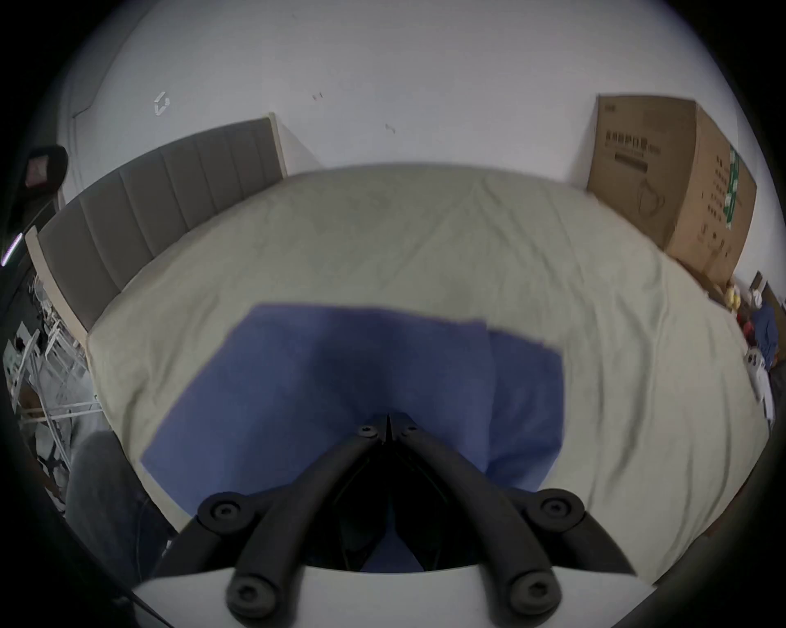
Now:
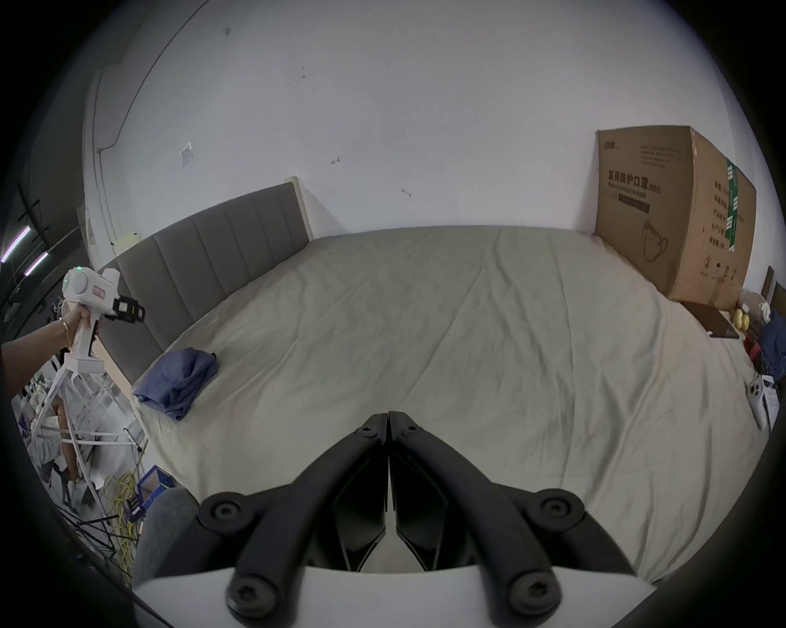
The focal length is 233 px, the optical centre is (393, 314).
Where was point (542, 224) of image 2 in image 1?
[533, 173]
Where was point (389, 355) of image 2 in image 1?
[361, 255]
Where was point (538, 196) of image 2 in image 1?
[531, 144]
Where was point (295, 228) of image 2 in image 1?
[268, 163]
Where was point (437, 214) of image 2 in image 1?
[422, 152]
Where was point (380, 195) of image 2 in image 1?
[362, 130]
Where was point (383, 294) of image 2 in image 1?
[358, 207]
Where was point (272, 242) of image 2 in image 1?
[242, 176]
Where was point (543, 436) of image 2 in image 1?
[568, 349]
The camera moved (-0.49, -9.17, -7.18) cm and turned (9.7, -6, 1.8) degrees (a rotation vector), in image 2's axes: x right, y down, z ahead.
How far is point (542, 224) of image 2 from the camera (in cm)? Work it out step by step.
In image 1: (533, 173)
Lens distortion: too large to triangulate
Depth by eye ≈ 88.0 cm
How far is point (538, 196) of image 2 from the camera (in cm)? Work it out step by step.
In image 1: (531, 144)
Lens distortion: too large to triangulate
Depth by eye ≈ 81.6 cm
